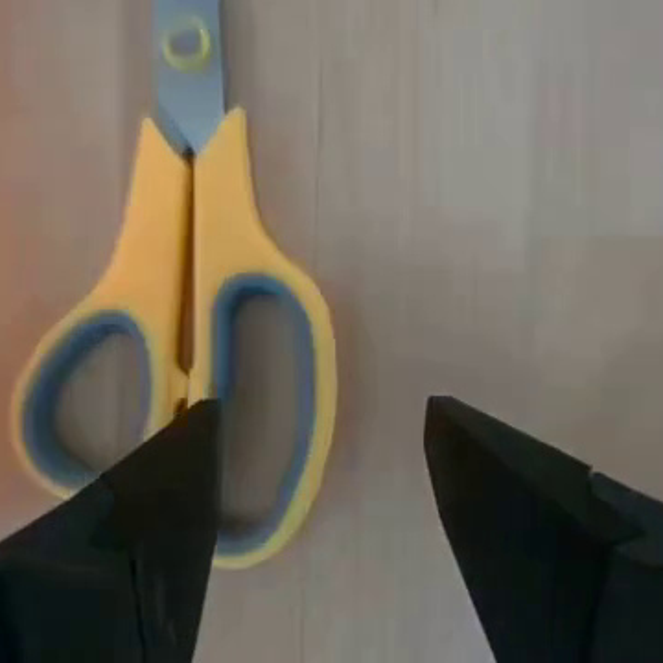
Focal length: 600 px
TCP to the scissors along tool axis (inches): 2
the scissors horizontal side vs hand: left
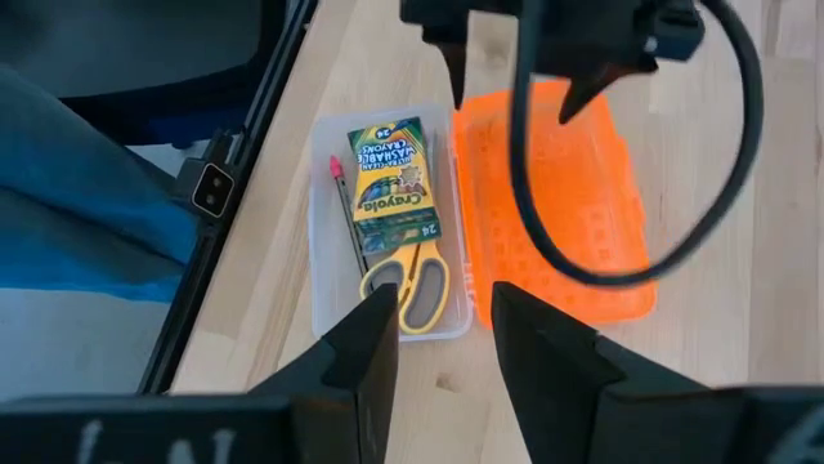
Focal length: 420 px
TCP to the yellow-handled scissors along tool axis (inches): 10
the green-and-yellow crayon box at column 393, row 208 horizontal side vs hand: left
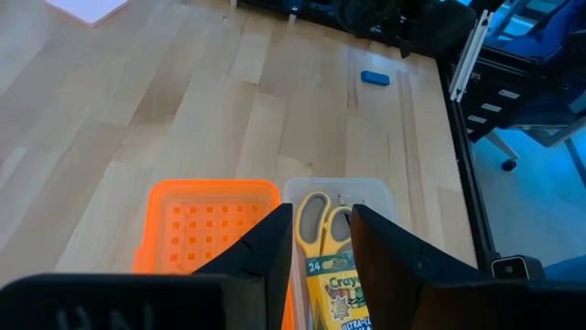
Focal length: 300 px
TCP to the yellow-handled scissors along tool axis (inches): 7
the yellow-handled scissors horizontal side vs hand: right
